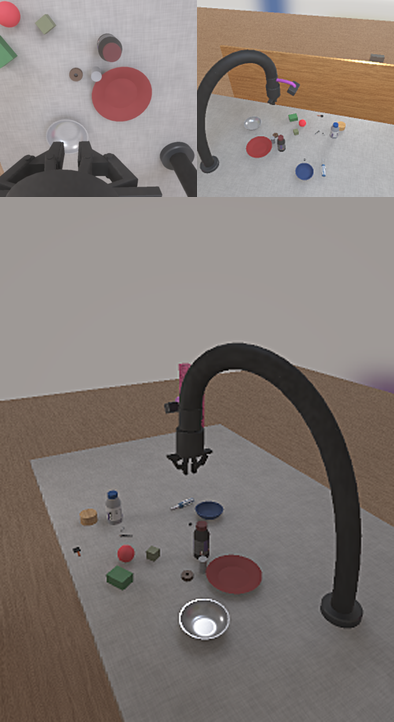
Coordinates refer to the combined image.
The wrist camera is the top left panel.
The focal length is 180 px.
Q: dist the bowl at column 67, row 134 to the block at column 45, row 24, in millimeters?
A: Estimated: 278 mm.
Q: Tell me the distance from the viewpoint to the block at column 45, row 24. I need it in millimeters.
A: That's 335 mm.
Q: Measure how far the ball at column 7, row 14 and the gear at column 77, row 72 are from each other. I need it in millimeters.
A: Roughly 170 mm.
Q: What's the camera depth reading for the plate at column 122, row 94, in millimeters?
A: 429 mm.
